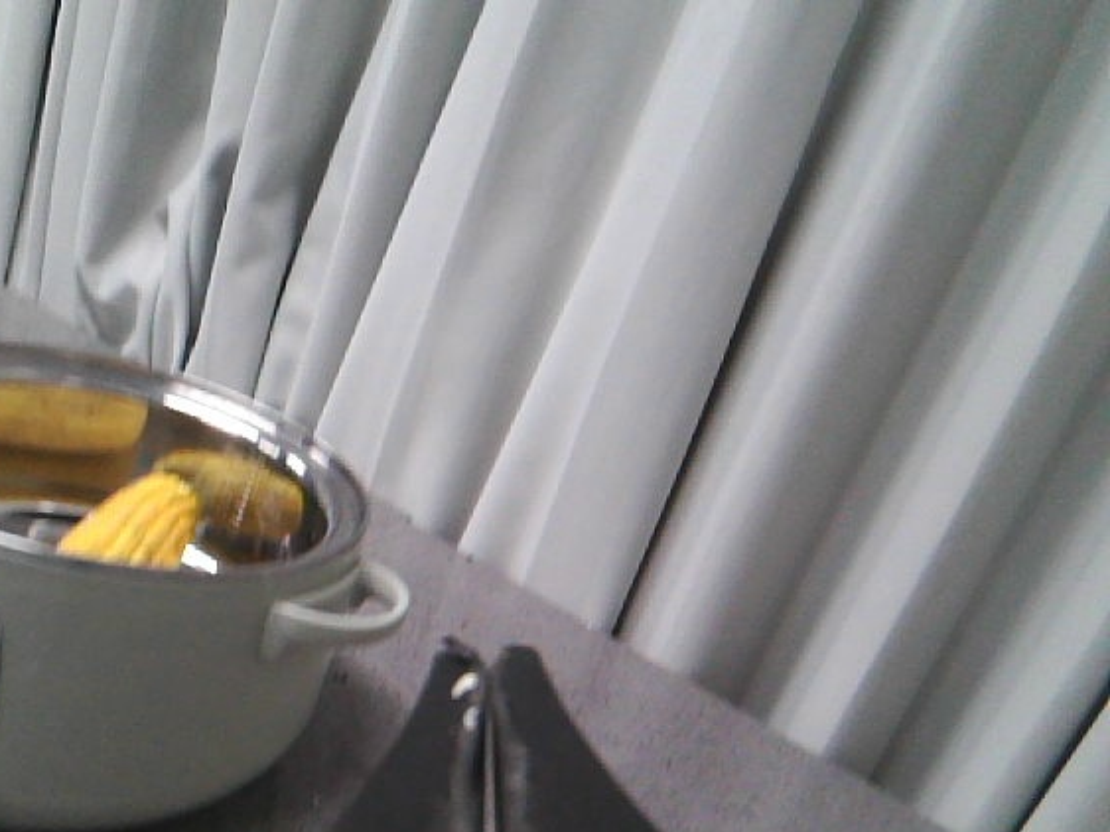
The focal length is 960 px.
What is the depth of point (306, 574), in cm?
38.7
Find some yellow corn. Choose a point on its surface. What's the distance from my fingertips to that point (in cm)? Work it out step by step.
Where the fingertips would meet: pixel (492, 714), depth ≈ 11.7 cm
Yellow corn: pixel (253, 501), depth ≈ 53.1 cm
Forward = object depth − fingertip depth = 53.1 − 11.7 = 41.4 cm
Right of the fingertips ≈ -12.9 cm
Down from the fingertips ≈ -0.5 cm
Distance = √(forward² + right² + down²) = √(41.4² + (-12.9)² + (-0.5)²) = 43.4 cm
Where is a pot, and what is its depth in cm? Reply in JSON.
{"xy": [38, 689], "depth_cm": 33.6}
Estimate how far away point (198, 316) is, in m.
0.96
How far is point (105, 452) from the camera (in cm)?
53.4
